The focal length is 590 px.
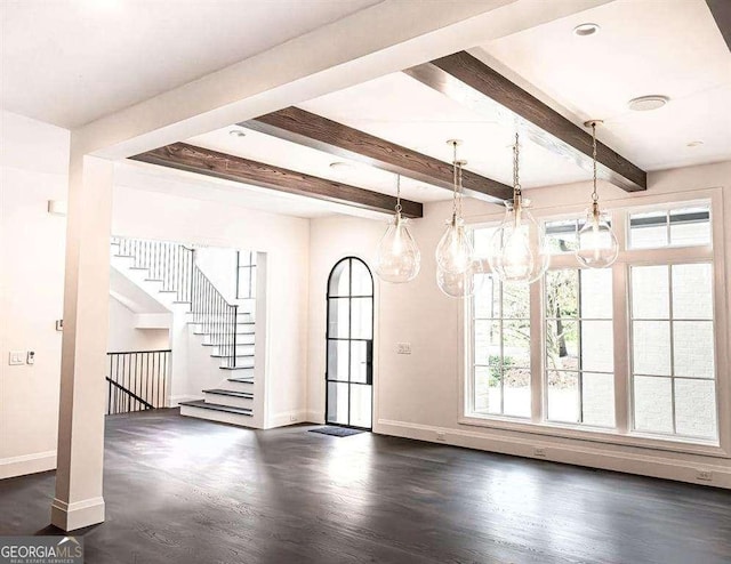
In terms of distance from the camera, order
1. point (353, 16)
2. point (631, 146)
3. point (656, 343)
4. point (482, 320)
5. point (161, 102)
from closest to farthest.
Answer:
point (353, 16) < point (161, 102) < point (631, 146) < point (656, 343) < point (482, 320)

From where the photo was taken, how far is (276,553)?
11.8 feet

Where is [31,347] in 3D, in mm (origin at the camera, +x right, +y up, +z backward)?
(-3216, -632, -5691)

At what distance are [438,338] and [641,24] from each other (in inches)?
184

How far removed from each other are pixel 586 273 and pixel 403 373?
2.50 metres

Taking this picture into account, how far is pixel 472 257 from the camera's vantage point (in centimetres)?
416

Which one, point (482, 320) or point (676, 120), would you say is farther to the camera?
point (482, 320)

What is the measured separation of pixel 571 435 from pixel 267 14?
16.3ft

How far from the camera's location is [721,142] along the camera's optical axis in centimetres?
466

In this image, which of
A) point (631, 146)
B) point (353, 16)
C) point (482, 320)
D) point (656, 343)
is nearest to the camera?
point (353, 16)

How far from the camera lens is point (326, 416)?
8.12 meters

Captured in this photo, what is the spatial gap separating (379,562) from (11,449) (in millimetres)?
3901

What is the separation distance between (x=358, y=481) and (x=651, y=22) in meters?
4.14

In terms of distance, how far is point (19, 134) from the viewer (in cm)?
448

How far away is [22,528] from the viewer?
13.1 ft

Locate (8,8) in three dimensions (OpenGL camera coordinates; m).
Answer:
(-1.56, 1.20, -2.59)

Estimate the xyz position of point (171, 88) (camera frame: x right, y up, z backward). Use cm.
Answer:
(-114, 114, -350)

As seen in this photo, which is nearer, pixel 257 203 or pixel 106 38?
pixel 106 38

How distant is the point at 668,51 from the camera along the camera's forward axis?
310 cm

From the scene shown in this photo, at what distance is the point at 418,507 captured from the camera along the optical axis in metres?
4.52

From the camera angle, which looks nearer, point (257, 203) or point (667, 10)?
point (667, 10)

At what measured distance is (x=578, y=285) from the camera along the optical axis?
20.2 ft

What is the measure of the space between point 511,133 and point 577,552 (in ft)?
9.48
